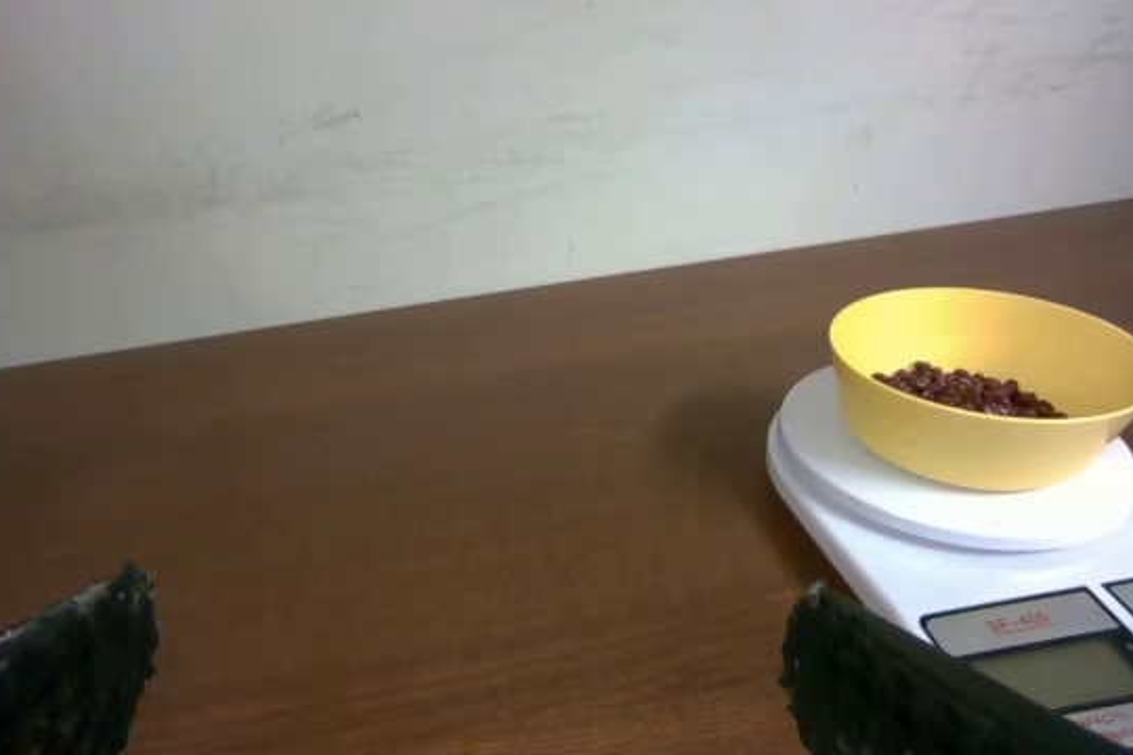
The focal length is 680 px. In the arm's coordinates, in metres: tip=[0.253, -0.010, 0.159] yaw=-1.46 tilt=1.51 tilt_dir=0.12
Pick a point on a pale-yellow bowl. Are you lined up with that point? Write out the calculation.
Pale-yellow bowl: pixel (1014, 336)
Going straight down, the gripper lands: below the image
Error right in the image ≈ 0.249 m
Error up in the image ≈ 0.235 m
Image right, in the arm's axes = (cos(yaw), sin(yaw)) = (cos(-1.46), sin(-1.46)) = (0.111, -0.994)
Image up, in the arm's axes = (-sin(yaw), cos(yaw)) = (0.994, 0.111)
Move = error right * image right + error up * image up = 0.249 * (0.111, -0.994) + 0.235 * (0.994, 0.111) = (0.261, -0.221) m
Target = tip + move = (0.253, -0.010) + (0.261, -0.221) = (0.514, -0.231) m
Length of the move = sqrt(0.261^2 + (-0.221)^2) = 0.342 m
Lined up (within 0.02 m)? 0.342 >= 0.02, so no
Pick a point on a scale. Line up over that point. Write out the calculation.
Scale: pixel (1006, 573)
Going straight down, the gripper lands: below the image
Error right in the image ≈ 0.189 m
Error up in the image ≈ 0.130 m
Image right, in the arm's axes = (cos(yaw), sin(yaw)) = (cos(-1.46), sin(-1.46)) = (0.111, -0.994)
Image up, in the arm's axes = (-sin(yaw), cos(yaw)) = (0.994, 0.111)
Move = error right * image right + error up * image up = 0.189 * (0.111, -0.994) + 0.130 * (0.994, 0.111) = (0.150, -0.173) m
Target = tip + move = (0.253, -0.010) + (0.150, -0.173) = (0.403, -0.183) m
Length of the move = sqrt(0.150^2 + (-0.173)^2) = 0.229 m
Lined up before the move (within 0.02 m)? 0.229 >= 0.02, so no
